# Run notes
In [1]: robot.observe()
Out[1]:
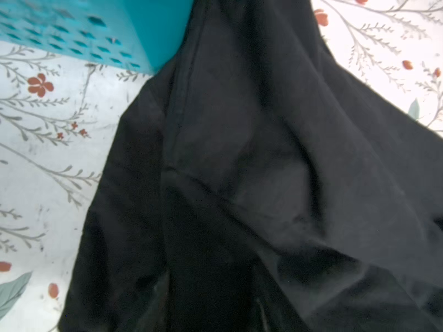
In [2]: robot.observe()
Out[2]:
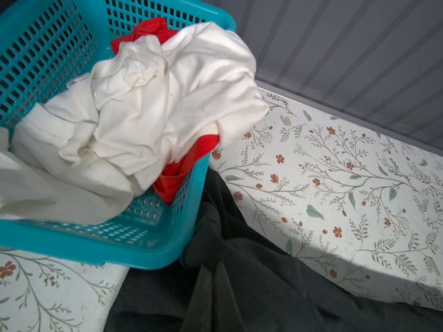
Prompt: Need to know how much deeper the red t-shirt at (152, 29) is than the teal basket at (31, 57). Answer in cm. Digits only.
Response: 6

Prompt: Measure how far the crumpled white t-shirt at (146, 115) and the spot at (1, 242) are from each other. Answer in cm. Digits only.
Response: 18

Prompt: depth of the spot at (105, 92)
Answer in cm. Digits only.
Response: 24

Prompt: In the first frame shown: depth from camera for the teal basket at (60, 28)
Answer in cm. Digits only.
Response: 8

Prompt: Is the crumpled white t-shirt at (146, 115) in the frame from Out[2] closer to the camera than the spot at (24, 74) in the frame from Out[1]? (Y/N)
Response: N.

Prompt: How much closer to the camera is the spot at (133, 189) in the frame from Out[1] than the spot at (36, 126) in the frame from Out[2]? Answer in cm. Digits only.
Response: 11

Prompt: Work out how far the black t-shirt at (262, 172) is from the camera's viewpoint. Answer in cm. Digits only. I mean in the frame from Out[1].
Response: 10

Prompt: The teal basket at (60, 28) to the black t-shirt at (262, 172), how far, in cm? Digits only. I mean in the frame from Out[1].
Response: 11

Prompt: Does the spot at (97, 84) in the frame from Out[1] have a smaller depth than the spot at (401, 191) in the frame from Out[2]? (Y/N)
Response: Y.

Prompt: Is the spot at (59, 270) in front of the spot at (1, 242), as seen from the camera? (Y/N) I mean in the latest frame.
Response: N.

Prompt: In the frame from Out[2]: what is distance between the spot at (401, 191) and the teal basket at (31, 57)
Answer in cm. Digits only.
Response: 63

